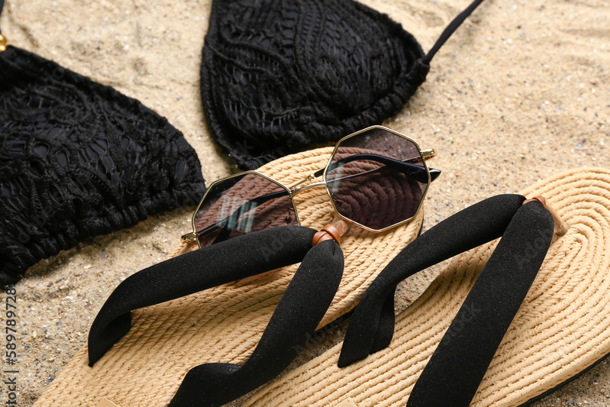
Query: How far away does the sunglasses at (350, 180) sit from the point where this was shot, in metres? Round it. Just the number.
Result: 0.37
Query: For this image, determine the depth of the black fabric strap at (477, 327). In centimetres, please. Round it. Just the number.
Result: 33
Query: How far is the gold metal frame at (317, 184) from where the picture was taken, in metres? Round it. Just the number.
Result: 0.37
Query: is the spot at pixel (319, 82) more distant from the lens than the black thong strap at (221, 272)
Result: Yes
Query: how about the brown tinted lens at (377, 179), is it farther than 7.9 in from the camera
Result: Yes
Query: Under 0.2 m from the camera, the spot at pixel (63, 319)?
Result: No
